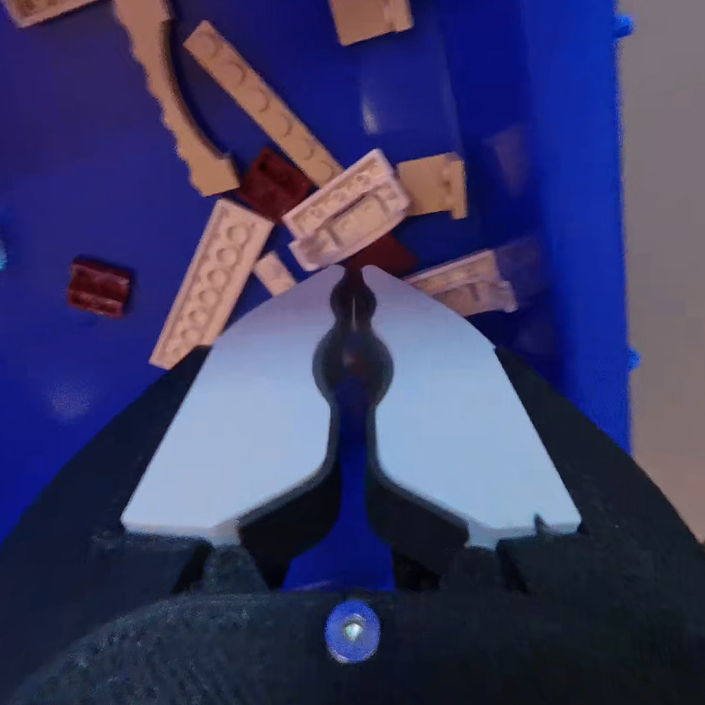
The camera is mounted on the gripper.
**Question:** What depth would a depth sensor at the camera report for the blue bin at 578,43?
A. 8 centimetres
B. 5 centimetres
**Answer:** A

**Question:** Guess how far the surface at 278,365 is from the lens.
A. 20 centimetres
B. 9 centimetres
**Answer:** B

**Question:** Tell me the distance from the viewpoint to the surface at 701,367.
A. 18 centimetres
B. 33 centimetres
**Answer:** A

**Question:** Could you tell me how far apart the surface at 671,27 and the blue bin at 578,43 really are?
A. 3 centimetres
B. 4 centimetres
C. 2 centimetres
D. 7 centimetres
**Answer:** D

